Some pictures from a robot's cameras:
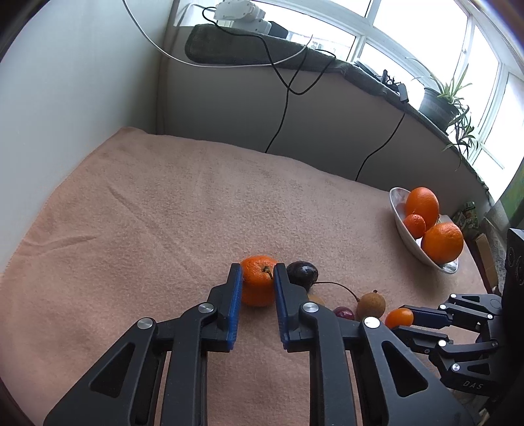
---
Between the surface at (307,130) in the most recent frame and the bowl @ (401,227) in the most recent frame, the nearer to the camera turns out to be the bowl @ (401,227) in the most recent frame.
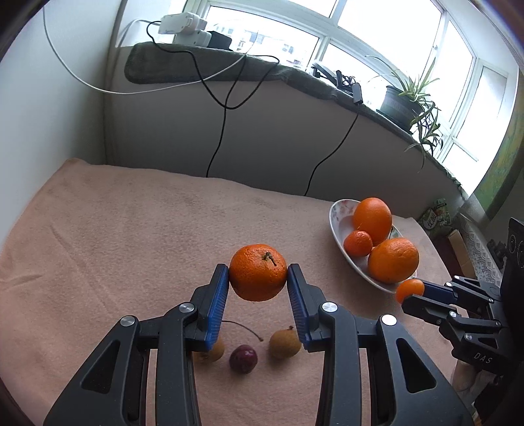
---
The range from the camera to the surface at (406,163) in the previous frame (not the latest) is four hundred forty-two millimetres.
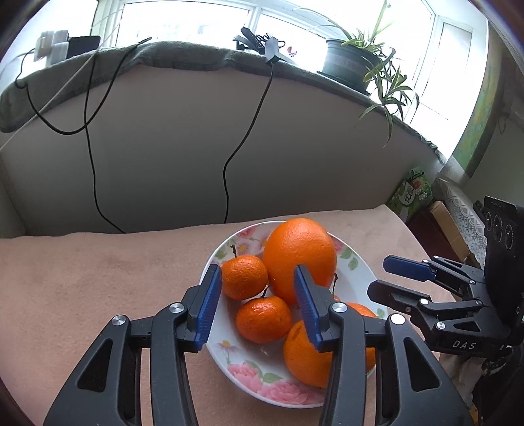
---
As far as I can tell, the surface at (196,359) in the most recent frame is one hundred twenty-four millimetres from the camera.
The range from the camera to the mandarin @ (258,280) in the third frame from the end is one hundred twenty-two millimetres.
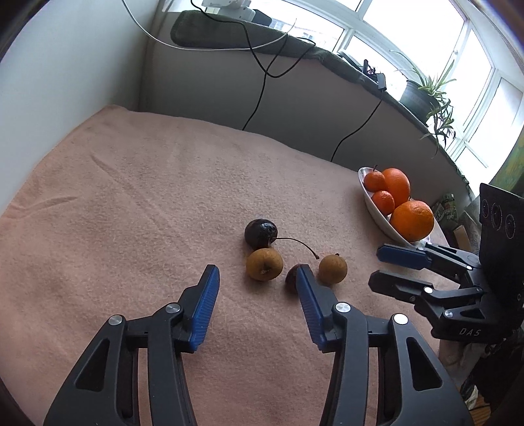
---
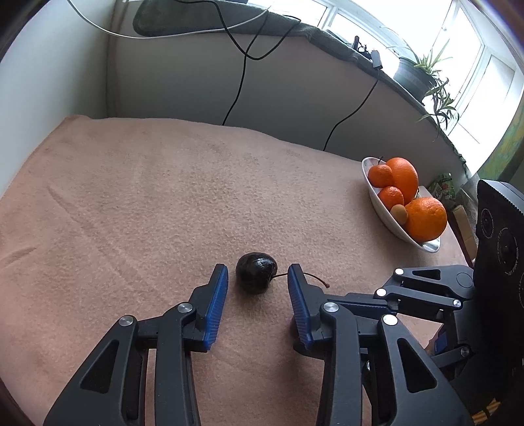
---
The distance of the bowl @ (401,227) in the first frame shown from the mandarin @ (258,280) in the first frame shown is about two hundred twenty-five millimetres.
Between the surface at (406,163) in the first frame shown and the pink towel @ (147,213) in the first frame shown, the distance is six hundred thirteen millimetres.
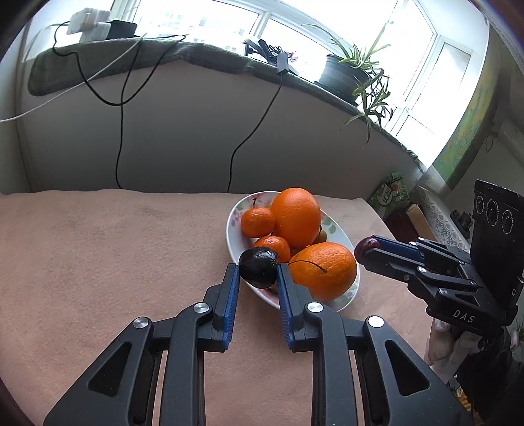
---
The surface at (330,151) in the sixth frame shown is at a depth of five hundred twelve millimetres.
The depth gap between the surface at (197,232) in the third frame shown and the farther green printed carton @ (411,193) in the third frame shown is three hundred eighty-seven millimetres.
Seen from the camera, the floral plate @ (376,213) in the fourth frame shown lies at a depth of two hundred forty millimetres.
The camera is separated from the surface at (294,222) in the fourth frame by two hundred eight millimetres.
